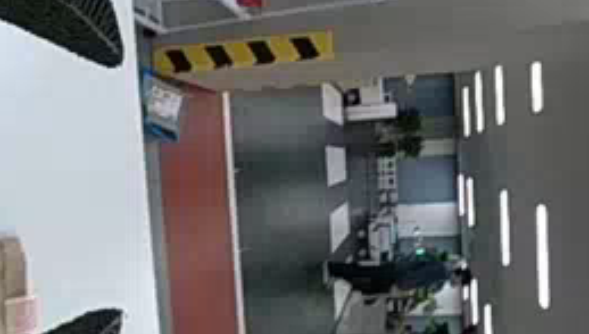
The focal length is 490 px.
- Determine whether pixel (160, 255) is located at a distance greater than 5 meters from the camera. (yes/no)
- No.
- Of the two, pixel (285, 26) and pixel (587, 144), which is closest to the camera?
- Pixel (285, 26) is the nearer one.
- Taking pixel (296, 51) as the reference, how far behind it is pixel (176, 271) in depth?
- Close to 0.31 meters.
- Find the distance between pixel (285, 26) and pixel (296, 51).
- Best guess: 0.11 meters.
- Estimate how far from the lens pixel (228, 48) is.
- About 2.13 meters.
